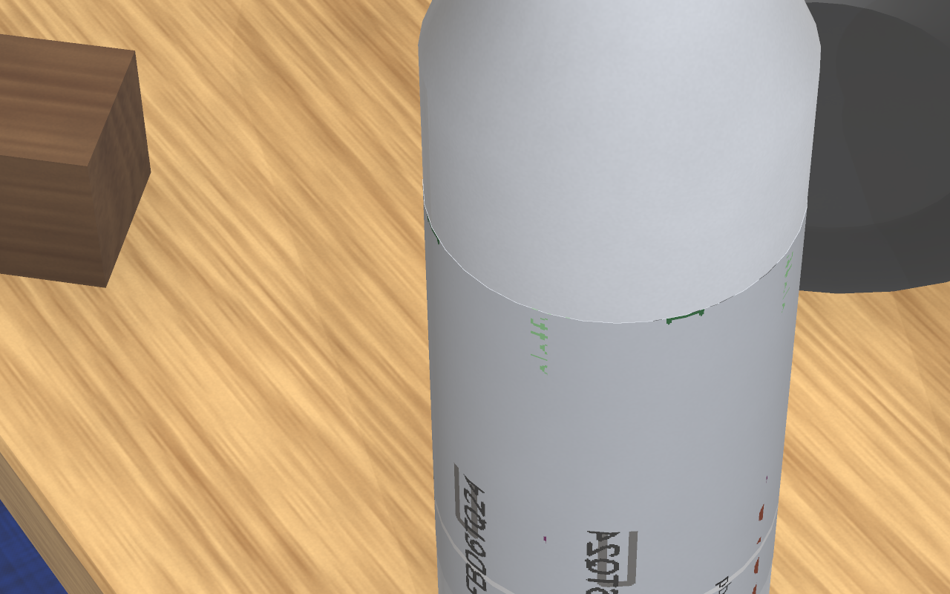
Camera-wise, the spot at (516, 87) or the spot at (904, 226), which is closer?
The spot at (516, 87).
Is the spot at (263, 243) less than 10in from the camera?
No.
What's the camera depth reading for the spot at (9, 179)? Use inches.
Roughly 29.3in.
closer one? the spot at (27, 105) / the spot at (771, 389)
The spot at (771, 389).
